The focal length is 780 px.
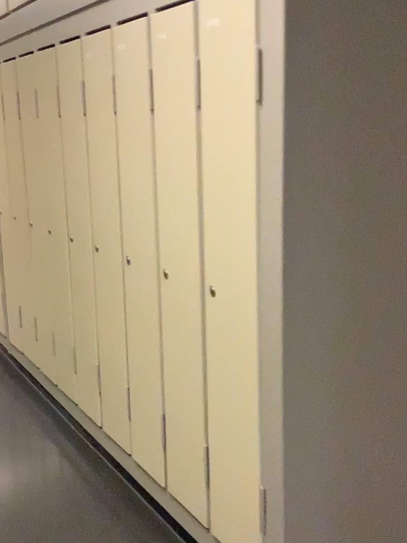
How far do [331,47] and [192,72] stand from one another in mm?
464

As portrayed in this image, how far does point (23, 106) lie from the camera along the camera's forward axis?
12.6 ft

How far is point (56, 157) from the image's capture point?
339cm

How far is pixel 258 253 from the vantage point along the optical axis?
2008mm

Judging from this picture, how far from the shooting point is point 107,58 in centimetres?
278

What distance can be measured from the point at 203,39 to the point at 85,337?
5.20 feet

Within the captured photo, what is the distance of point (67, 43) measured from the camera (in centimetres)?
317

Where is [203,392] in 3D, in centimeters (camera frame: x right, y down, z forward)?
(0, 36, 234)

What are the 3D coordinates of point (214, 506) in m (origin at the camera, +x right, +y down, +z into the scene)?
(0.03, 0.72, 2.37)

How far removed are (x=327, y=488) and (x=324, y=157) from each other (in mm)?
876

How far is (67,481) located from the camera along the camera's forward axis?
318 centimetres

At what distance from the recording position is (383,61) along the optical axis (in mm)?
1966

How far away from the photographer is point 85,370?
11.0ft

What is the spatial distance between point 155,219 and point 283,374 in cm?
79

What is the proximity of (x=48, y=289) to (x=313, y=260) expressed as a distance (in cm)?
206

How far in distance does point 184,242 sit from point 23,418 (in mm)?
1934

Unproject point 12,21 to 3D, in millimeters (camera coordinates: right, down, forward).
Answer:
(-904, -1180, 3665)

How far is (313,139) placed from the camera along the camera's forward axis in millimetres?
1888
